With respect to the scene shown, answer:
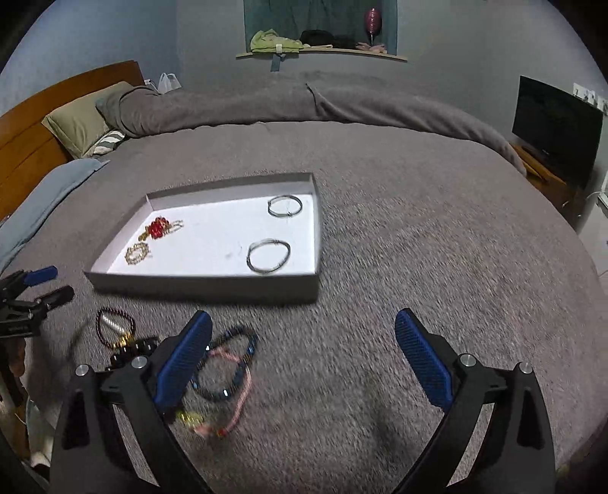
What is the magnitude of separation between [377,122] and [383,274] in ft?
2.01

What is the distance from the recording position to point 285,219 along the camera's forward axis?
29.1 cm

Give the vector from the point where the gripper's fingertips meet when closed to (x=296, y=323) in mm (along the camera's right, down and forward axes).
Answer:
(-4, 23, 55)

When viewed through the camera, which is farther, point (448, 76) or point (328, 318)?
point (448, 76)

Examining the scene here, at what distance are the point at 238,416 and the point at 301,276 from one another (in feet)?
0.39

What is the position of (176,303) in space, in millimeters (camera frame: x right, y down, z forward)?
(-122, 52, 202)

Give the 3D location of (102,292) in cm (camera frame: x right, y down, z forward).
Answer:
(-25.0, 5.4, 21.3)

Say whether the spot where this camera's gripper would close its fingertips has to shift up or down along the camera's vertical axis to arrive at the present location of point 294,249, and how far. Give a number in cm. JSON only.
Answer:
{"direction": "up", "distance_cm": 3.7}

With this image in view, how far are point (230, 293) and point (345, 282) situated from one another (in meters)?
0.10

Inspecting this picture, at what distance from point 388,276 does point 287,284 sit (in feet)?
0.33

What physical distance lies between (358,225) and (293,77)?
1123 millimetres

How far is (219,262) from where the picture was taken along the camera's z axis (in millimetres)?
244

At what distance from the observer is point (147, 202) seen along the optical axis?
337 mm

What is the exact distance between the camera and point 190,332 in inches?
3.36

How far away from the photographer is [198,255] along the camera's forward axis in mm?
255

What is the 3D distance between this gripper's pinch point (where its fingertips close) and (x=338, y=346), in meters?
0.06

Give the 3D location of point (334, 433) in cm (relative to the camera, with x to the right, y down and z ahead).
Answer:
(2.4, 13.0, 12.7)

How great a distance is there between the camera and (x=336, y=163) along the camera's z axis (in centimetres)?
41.9

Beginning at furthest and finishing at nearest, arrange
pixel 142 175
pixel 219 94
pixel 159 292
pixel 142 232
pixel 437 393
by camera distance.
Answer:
pixel 219 94 → pixel 142 175 → pixel 142 232 → pixel 159 292 → pixel 437 393

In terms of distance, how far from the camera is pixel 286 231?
0.27 meters

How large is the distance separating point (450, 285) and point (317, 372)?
0.15 meters

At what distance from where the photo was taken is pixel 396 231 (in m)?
0.26

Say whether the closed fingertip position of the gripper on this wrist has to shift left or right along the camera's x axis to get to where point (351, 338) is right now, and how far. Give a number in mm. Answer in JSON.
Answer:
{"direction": "right", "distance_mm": 38}

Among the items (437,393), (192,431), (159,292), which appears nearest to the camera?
(437,393)

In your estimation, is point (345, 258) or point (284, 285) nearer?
point (284, 285)

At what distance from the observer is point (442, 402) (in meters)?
0.06
